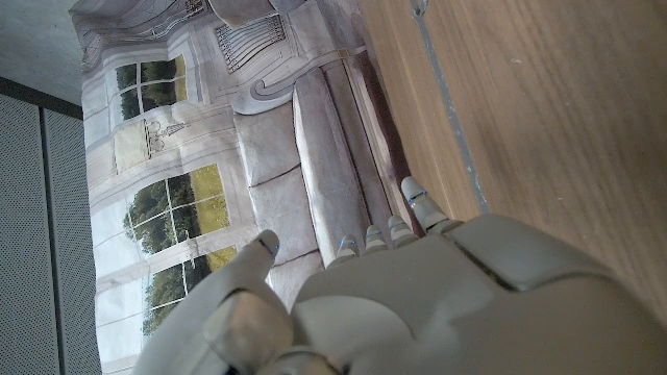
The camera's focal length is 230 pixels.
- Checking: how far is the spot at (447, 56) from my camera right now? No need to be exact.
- 229 millimeters.
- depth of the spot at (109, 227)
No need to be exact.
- 599 millimeters.
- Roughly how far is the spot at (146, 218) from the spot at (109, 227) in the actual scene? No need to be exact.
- 120 millimeters.
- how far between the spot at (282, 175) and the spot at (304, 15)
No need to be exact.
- 401 millimeters.
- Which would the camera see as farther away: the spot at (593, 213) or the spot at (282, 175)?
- The spot at (282, 175).
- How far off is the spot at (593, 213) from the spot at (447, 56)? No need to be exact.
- 172 millimeters.
